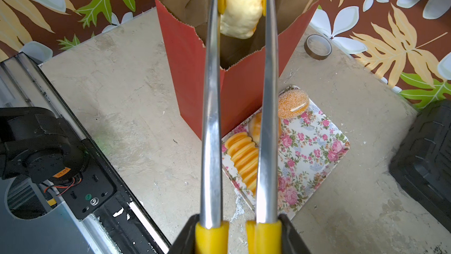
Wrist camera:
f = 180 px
<question>Under 80cm from my fingertips to the small bun @ <293, 100>?</question>
<answer>Yep.</answer>
<question>Under 60cm from my fingertips to the tray @ <313, 143>?</question>
<answer>Yep.</answer>
